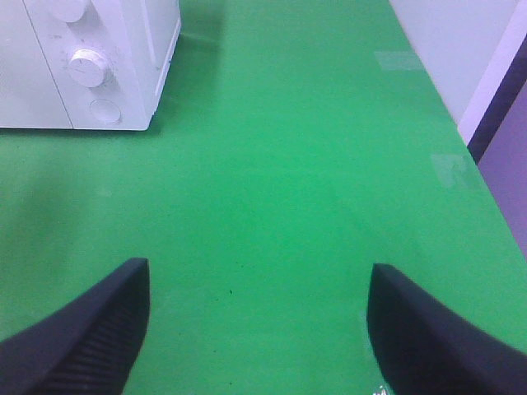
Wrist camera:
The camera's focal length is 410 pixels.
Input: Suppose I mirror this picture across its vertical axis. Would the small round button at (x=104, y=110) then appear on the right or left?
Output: Right.
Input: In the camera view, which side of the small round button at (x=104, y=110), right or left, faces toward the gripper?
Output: Right.
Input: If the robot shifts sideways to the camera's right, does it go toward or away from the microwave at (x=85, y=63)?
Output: Away from.
